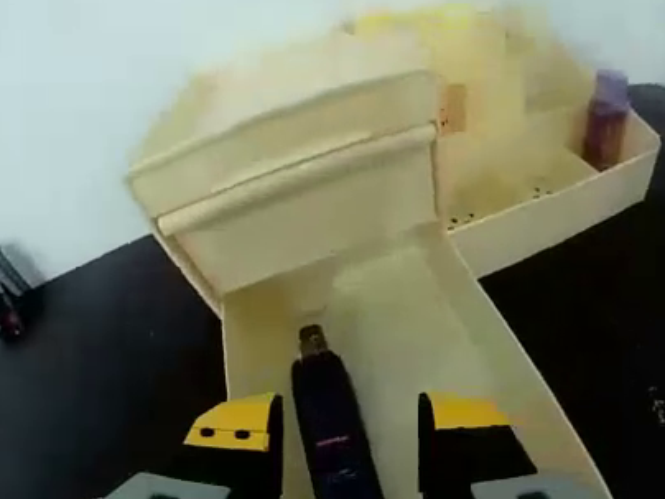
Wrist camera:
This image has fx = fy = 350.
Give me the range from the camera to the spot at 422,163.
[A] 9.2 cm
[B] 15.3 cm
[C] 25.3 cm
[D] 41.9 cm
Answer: B
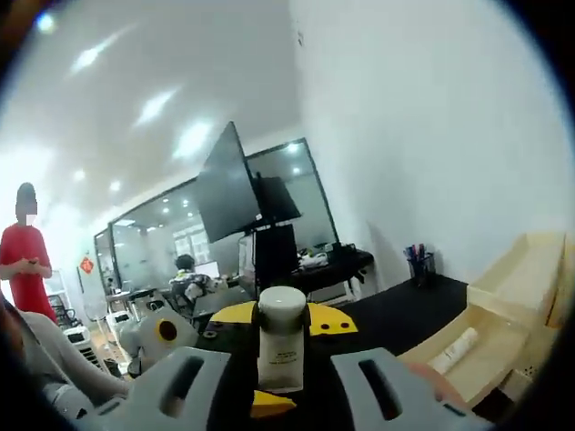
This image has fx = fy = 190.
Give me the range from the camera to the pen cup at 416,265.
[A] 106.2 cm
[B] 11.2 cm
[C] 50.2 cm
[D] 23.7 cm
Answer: C
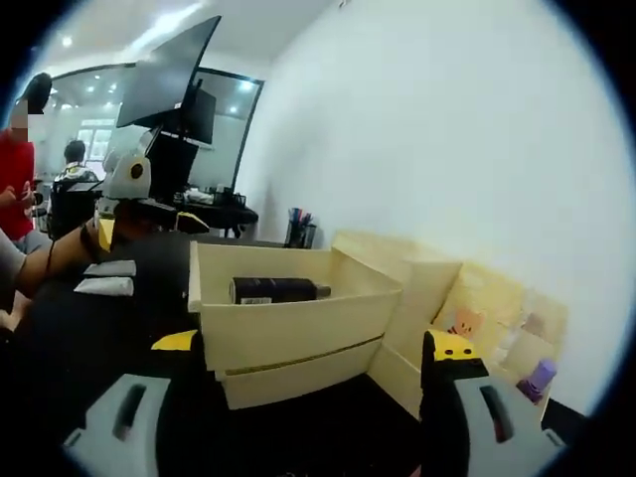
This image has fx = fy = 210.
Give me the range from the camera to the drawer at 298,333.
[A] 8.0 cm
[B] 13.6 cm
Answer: B
